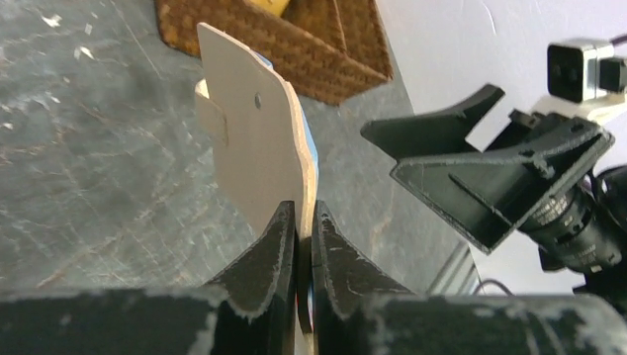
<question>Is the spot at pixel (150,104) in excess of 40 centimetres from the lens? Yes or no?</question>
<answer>no</answer>
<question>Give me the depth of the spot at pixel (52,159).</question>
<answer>23.4 centimetres</answer>
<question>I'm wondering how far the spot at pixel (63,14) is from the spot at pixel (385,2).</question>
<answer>64.1 centimetres</answer>
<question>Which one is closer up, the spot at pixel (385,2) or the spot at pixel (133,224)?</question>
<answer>the spot at pixel (133,224)</answer>
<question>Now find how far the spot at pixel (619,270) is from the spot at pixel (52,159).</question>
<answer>39.9 centimetres</answer>
